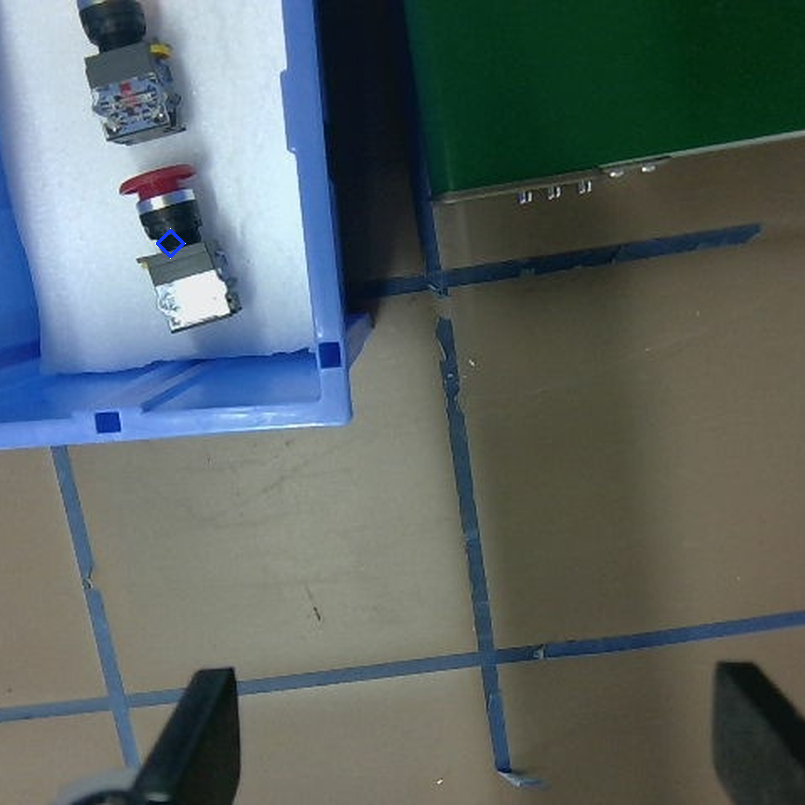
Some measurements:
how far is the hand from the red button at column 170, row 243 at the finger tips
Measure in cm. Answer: 30.2
